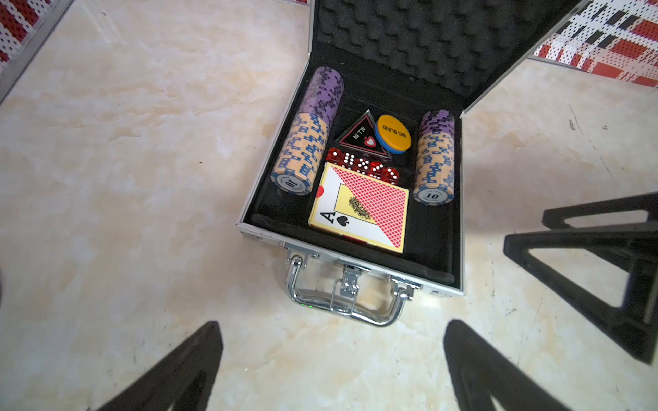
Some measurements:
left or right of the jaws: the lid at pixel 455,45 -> Right, judging by the image.
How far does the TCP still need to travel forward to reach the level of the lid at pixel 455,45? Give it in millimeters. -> Estimated 214 millimeters.
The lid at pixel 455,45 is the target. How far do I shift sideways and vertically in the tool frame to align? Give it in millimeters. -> It's 128 millimeters to the right and 117 millimeters up.
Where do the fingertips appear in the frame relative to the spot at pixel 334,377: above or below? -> The fingertips appear above the spot at pixel 334,377 in the frame.
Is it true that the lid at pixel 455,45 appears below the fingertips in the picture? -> No.
